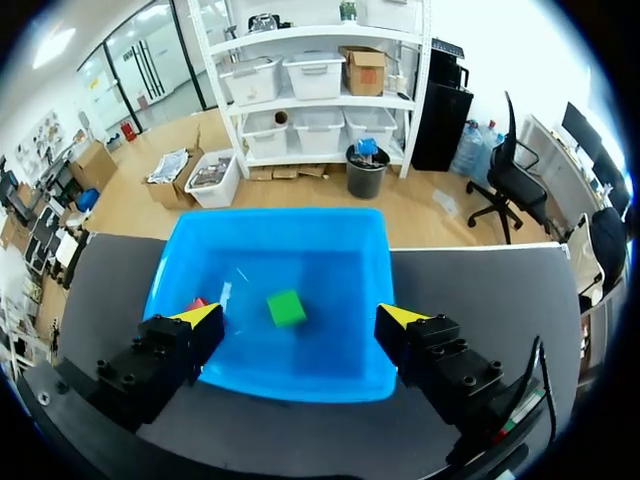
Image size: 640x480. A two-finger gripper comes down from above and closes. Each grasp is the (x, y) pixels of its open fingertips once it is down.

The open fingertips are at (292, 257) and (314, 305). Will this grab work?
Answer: No

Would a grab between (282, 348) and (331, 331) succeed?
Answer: No

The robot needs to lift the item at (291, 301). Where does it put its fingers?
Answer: [[265, 318], [313, 304]]

